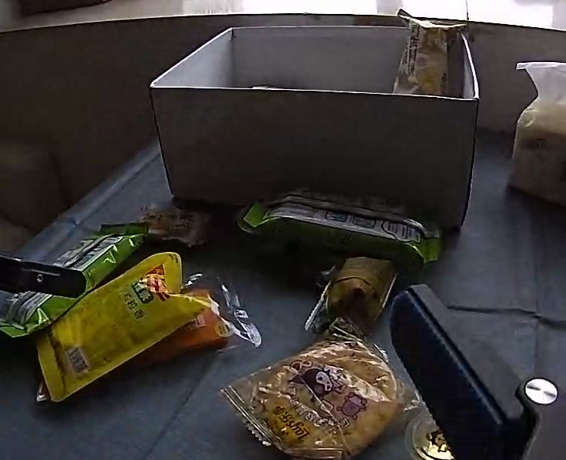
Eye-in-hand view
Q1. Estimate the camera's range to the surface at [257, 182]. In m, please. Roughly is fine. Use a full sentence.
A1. The surface at [257, 182] lies at roughly 0.43 m from the camera.

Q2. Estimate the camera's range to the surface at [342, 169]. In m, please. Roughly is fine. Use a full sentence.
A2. The surface at [342, 169] lies at roughly 0.40 m from the camera.

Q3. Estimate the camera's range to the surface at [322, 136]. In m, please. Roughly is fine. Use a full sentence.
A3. The surface at [322, 136] lies at roughly 0.39 m from the camera.

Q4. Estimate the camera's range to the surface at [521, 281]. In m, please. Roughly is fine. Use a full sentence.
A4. The surface at [521, 281] lies at roughly 0.35 m from the camera.

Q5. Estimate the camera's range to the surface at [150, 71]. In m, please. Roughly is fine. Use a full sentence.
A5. The surface at [150, 71] lies at roughly 0.67 m from the camera.

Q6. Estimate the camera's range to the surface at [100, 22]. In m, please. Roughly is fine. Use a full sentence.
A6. The surface at [100, 22] lies at roughly 0.65 m from the camera.

